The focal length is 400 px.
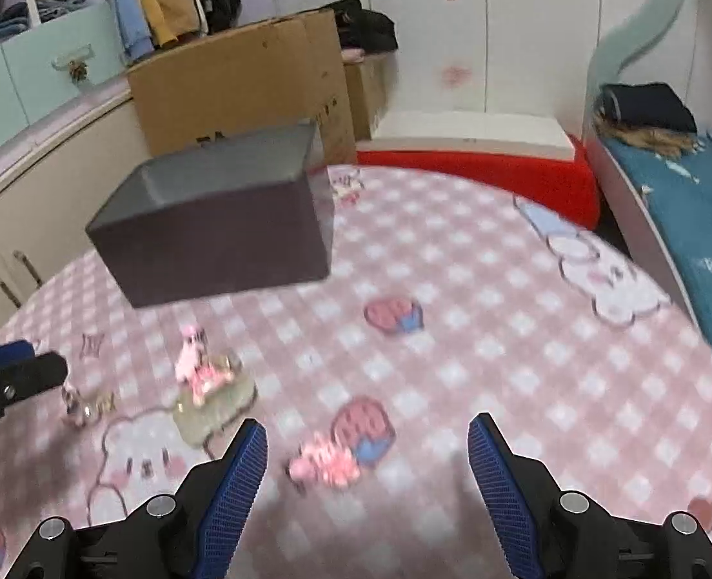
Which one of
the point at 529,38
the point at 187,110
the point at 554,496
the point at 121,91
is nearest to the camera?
the point at 554,496

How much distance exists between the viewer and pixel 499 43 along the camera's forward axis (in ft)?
3.758

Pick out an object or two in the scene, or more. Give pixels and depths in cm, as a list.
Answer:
- scattered pink hair clips (322,465): 15.0 cm

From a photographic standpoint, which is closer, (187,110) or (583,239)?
(583,239)

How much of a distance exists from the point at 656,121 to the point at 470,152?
64.1 cm

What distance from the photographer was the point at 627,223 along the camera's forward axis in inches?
35.17

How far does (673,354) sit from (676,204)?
0.896 m

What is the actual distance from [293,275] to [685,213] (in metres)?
0.981

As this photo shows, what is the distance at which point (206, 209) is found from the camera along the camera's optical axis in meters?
0.199

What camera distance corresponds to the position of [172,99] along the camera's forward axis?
79.4cm

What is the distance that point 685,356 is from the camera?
15.6 cm

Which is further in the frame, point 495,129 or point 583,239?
point 495,129

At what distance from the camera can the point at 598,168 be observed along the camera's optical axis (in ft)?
3.646

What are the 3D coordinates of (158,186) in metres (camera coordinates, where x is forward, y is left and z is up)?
(0.223, 0.123, 0.067)

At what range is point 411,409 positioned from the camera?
0.541 feet

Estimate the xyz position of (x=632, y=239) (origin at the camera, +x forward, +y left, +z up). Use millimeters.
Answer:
(855, -715, 150)

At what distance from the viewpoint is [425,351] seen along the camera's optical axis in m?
0.187

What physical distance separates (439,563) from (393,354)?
9.9 cm
